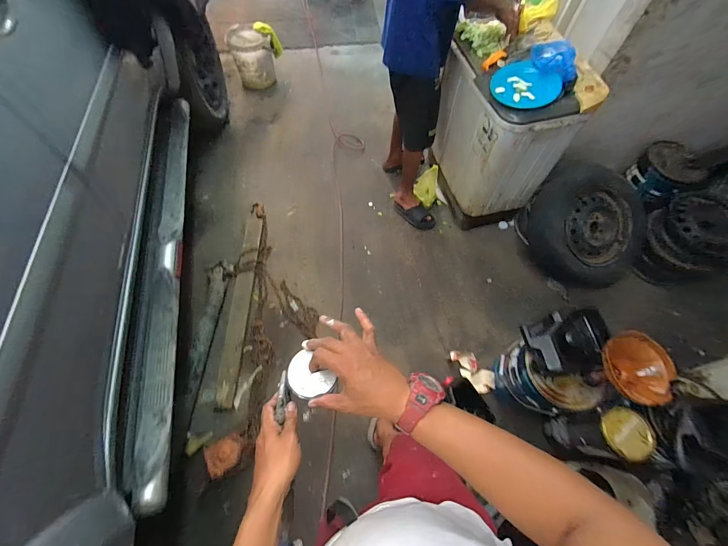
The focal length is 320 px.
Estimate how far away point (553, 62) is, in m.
1.187
